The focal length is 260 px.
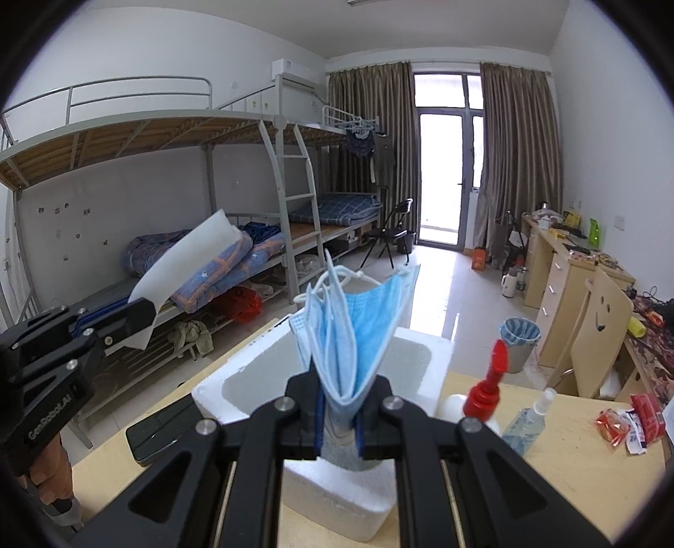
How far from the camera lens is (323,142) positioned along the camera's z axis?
2765 millimetres

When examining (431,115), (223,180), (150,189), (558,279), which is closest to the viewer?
(558,279)

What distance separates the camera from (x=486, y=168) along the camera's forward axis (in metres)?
2.492

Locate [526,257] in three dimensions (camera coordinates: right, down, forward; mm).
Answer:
(1841, -294, 2016)

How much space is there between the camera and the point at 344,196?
128.88 inches

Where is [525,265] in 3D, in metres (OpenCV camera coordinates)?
(1.843, -0.214, 2.053)

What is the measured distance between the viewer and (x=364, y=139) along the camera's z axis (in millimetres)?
2290

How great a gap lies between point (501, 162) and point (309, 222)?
94.53 inches

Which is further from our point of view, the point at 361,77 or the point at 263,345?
the point at 361,77

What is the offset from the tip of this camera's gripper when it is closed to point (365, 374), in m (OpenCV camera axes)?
(0.008, -0.006, -0.043)

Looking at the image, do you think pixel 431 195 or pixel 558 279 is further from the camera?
pixel 431 195

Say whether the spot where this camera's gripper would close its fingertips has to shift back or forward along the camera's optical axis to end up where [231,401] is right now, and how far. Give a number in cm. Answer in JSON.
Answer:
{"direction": "forward", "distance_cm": 5.5}

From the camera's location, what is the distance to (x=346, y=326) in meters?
0.101

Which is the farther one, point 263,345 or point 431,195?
point 431,195

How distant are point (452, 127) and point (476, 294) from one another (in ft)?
7.221

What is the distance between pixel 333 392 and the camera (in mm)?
83

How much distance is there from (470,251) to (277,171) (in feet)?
8.718

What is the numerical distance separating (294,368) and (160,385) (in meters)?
1.404

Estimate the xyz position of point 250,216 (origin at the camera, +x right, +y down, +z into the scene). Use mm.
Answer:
(-725, -589, 2020)

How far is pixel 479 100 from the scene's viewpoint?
7.367ft

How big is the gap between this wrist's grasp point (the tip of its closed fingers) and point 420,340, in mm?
122

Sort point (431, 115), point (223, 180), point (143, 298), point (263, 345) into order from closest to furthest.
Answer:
point (143, 298) < point (263, 345) < point (223, 180) < point (431, 115)

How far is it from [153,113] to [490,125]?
3241 mm

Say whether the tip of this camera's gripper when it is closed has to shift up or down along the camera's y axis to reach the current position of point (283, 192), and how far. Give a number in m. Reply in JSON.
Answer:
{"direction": "up", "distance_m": 0.634}

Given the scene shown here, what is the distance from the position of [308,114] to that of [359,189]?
129.7 centimetres

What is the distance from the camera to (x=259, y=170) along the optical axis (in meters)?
2.573

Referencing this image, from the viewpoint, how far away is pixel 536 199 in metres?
2.248
